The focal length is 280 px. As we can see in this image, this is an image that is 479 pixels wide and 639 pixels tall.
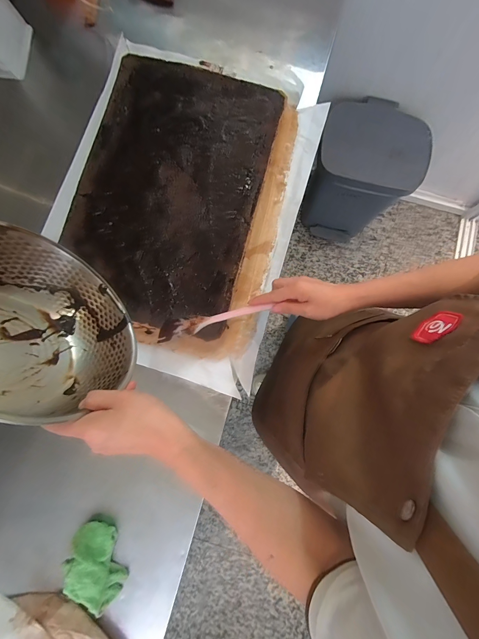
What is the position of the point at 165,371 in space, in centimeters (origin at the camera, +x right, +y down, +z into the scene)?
(-13.8, 9.7, 52.9)

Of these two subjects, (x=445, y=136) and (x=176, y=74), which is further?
(x=445, y=136)

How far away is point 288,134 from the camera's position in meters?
0.635

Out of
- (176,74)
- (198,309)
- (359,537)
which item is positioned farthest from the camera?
(176,74)

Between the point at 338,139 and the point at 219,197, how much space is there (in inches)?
26.85

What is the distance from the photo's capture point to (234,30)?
836 mm

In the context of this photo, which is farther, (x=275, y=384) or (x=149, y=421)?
(x=275, y=384)

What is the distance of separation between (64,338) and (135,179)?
35.2 centimetres

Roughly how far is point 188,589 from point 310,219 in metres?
1.754

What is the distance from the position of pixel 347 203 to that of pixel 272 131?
66.9 centimetres

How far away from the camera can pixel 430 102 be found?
1.155m

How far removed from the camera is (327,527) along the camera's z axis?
29.2 centimetres

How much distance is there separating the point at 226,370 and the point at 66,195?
0.485m

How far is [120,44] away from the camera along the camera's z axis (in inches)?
25.48

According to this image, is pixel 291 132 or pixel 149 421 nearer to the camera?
pixel 149 421

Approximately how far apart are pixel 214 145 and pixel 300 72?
0.619 metres

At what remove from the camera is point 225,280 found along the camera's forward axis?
54.0 cm

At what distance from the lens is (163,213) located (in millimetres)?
566

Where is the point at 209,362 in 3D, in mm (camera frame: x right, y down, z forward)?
(-59, 84, 547)

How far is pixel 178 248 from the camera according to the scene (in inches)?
21.85

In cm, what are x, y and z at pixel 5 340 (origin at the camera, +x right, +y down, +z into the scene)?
(-29.3, 2.7, 35.4)

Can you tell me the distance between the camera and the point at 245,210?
0.566 meters

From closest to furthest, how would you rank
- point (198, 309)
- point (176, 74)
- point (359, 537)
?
1. point (359, 537)
2. point (198, 309)
3. point (176, 74)
